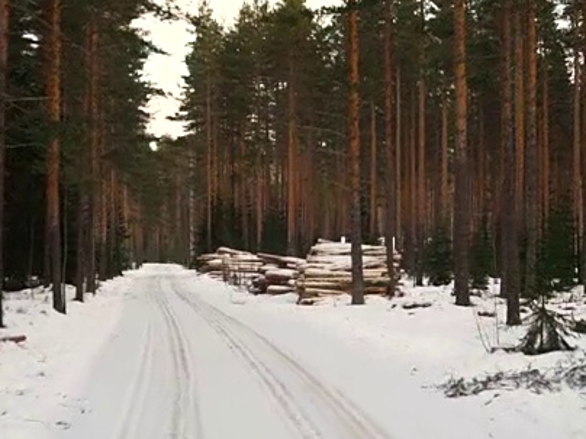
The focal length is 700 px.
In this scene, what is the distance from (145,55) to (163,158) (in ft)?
57.0

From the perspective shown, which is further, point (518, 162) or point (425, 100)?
point (425, 100)

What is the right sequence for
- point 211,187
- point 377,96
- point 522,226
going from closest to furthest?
point 522,226
point 377,96
point 211,187

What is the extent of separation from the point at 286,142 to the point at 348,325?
2867 centimetres

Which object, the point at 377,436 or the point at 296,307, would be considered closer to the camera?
the point at 377,436

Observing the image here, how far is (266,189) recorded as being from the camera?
49725 millimetres

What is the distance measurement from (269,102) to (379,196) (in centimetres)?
938

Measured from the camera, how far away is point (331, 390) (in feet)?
29.9

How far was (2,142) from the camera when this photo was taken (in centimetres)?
1437

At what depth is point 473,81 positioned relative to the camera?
19.9m

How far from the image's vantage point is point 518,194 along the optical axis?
844 inches

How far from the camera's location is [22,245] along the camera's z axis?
25925mm

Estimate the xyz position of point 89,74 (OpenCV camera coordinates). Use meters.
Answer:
(-5.81, -4.14, 20.42)

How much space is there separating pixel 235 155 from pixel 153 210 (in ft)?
46.4

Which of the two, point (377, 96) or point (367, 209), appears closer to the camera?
point (377, 96)

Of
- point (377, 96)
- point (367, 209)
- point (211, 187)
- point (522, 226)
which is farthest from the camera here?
point (211, 187)

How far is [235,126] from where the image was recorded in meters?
48.7

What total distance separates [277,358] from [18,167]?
51.4 feet

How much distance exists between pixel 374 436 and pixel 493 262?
2429cm

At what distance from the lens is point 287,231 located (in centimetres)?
4167

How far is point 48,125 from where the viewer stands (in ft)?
47.3

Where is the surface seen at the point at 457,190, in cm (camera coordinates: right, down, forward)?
(419, -74, 1774)

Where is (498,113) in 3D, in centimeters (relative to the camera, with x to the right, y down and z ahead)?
(990, -511, 3358)
